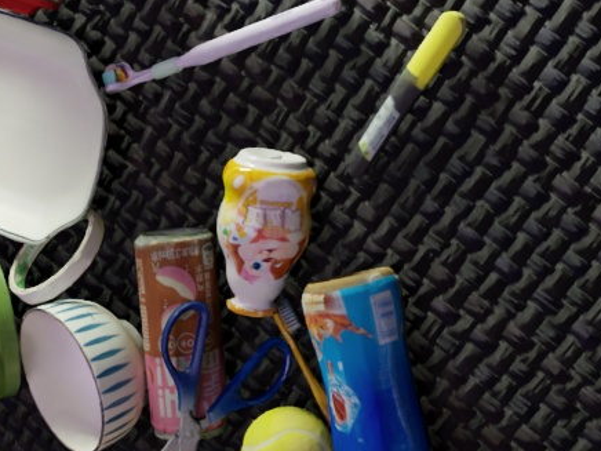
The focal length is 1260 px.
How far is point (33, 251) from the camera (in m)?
0.940
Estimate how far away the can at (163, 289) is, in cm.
91.0
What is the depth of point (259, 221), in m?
0.820
